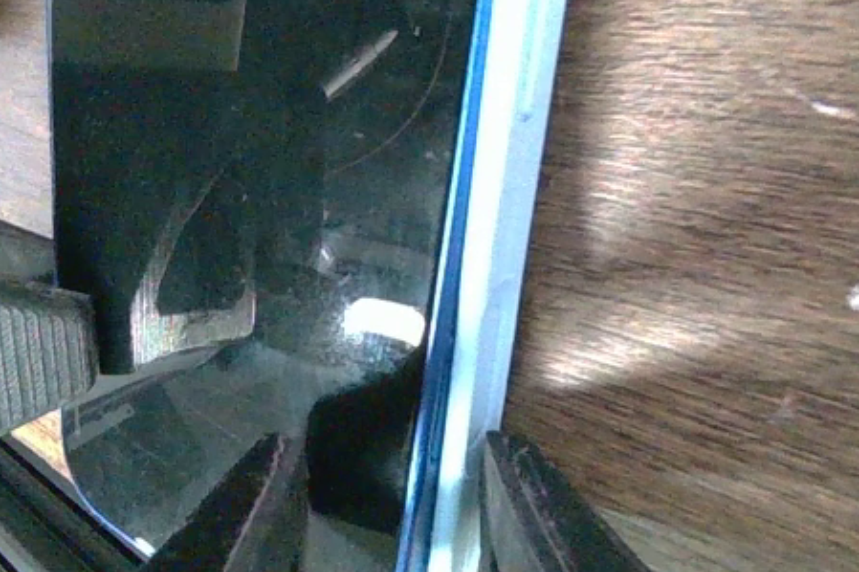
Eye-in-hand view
Please say distance from gripper finger tip until the phone seen at 293,192.
roughly 3.9 centimetres
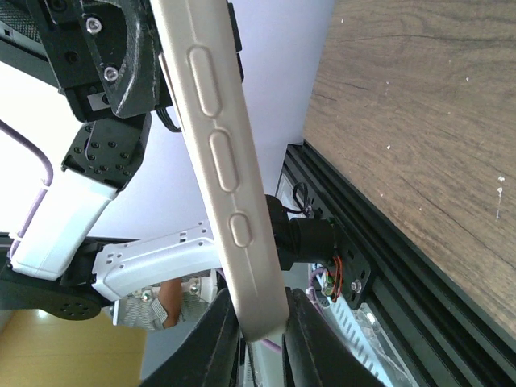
Please say distance from gripper finger tip until the white phone case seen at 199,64.
roughly 6.9 centimetres
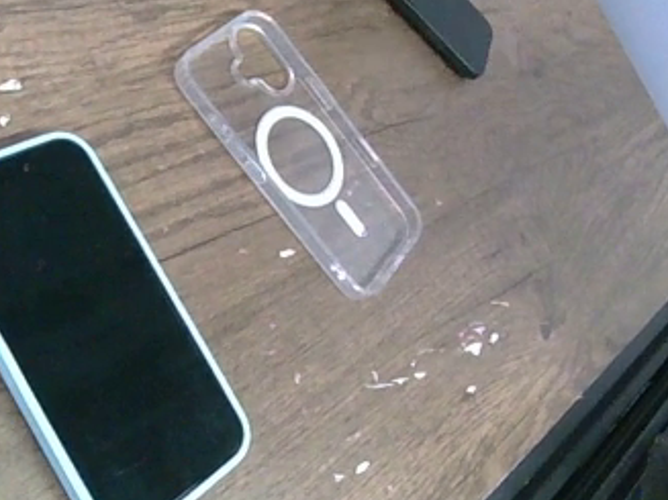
Please say distance from gripper finger tip until the phone case seen at 284,129.
roughly 33.1 centimetres
